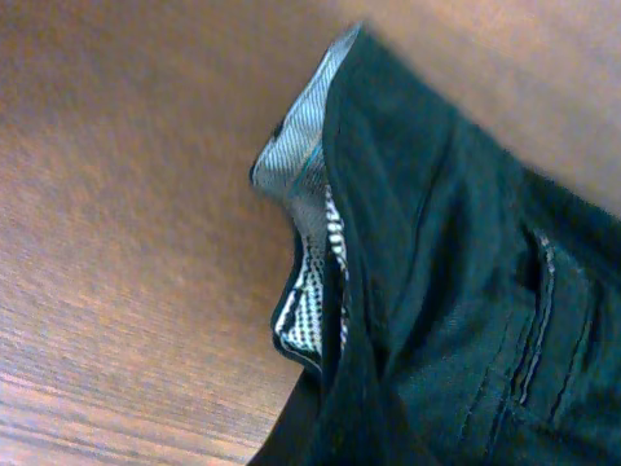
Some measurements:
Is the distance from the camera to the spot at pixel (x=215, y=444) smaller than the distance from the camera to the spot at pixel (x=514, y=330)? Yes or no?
yes

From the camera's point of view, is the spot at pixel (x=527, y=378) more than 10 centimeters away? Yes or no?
yes

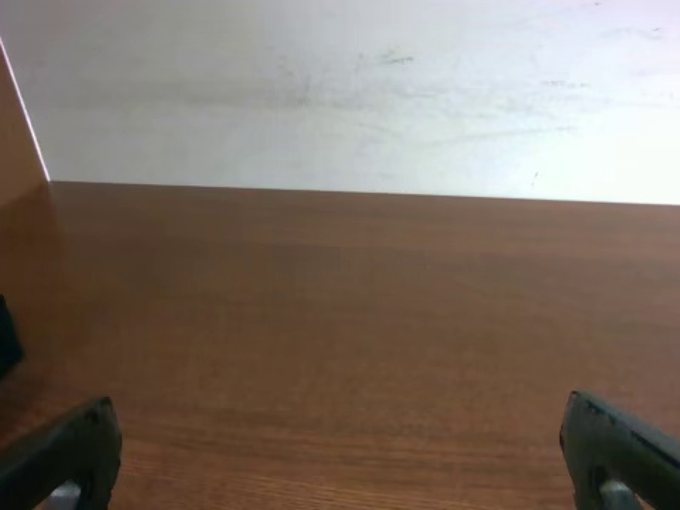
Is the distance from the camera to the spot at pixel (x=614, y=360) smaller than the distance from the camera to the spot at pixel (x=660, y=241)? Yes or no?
yes

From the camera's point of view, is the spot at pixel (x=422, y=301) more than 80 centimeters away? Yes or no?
no

